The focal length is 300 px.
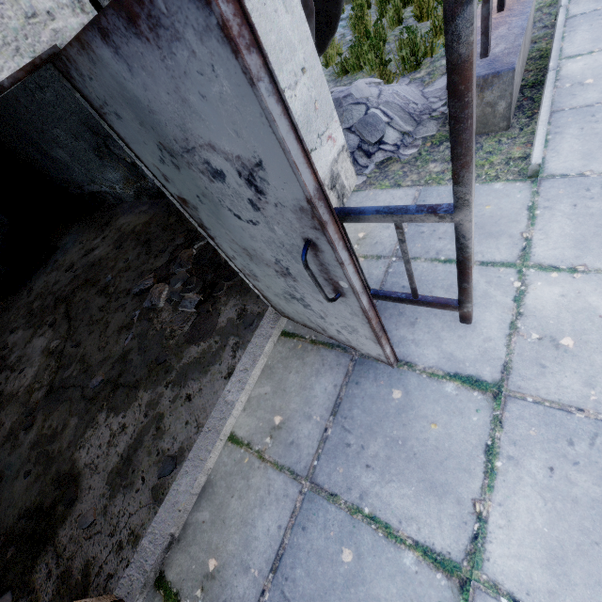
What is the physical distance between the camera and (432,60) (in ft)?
15.3

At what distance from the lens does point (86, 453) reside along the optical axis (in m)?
2.95

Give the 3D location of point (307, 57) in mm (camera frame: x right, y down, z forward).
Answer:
(54, -2135, 2643)

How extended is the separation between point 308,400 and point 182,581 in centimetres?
146

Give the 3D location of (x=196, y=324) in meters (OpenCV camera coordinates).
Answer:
(-1.16, 0.27, 3.33)

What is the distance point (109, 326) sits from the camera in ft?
13.4

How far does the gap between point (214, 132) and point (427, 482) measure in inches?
83.1

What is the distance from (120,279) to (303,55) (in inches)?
156

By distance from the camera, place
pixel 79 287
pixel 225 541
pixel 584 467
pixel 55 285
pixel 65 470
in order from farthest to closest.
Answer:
pixel 55 285
pixel 79 287
pixel 65 470
pixel 225 541
pixel 584 467

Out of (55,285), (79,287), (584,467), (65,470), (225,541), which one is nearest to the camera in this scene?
(584,467)

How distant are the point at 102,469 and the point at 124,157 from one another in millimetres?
4856

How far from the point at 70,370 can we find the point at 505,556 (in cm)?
469

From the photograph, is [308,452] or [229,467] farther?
[229,467]

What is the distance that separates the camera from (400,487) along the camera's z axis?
6.03 feet

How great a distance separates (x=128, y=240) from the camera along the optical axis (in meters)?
5.46

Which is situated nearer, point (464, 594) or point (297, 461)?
point (464, 594)

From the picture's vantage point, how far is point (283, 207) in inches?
47.2

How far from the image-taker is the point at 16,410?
3.89 m

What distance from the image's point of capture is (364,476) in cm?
195

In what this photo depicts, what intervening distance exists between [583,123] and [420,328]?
2538 millimetres

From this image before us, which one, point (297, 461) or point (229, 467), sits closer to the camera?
point (297, 461)

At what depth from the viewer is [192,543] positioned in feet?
7.10

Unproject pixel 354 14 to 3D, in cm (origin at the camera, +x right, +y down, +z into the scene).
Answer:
(126, -680, 715)
